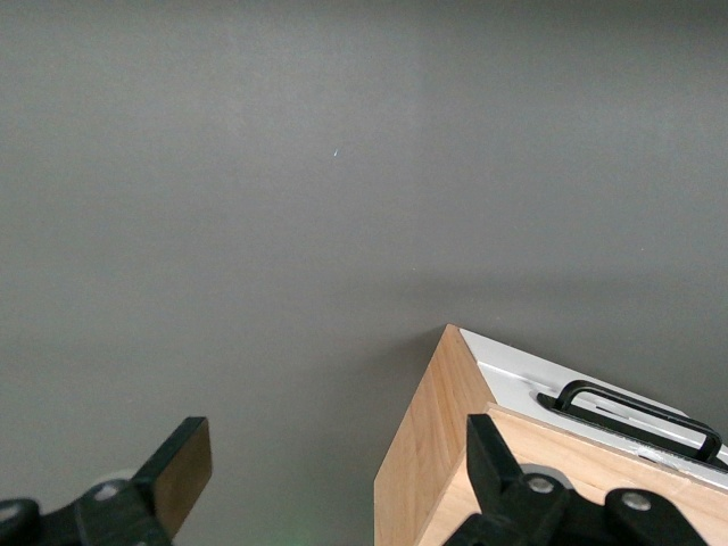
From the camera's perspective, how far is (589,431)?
0.395 m

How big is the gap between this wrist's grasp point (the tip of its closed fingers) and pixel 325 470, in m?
0.507

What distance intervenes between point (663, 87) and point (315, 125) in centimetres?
39.7

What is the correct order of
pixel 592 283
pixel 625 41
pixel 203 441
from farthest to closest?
pixel 592 283, pixel 625 41, pixel 203 441

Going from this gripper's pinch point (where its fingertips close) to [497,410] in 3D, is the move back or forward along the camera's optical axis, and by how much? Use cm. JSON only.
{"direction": "forward", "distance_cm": 20.0}

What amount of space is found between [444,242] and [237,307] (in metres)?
0.274

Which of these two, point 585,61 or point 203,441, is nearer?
point 203,441

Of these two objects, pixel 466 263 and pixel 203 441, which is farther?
pixel 466 263

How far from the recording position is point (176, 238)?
0.543 m

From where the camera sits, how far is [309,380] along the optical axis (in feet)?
1.930

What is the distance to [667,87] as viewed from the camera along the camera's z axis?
494 millimetres

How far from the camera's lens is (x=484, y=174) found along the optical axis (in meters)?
0.521

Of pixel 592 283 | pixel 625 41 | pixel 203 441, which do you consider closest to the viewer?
pixel 203 441

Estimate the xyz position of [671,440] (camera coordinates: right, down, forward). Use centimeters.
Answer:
(29.4, 15.7, 42.2)

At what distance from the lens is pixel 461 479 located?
38.0 centimetres

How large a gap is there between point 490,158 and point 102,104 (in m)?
0.455

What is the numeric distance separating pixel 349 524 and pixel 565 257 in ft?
1.594

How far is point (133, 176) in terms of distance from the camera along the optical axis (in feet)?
1.723

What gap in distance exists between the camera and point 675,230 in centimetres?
53.4

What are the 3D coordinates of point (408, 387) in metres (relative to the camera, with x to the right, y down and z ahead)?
(0.055, 0.146, 0.589)

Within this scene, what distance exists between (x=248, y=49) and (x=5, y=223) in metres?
0.371

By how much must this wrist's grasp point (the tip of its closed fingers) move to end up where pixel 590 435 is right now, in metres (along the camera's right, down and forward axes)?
(0.210, 0.078, 0.227)

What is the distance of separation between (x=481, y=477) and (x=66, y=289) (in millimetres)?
602

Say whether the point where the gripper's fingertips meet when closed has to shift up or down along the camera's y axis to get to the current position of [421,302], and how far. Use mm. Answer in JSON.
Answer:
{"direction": "up", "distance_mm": 32}

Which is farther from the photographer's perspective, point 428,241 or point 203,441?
point 428,241

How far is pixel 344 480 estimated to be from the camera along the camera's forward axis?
627 mm

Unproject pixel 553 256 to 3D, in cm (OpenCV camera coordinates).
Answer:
(23.0, -2.6, 54.4)
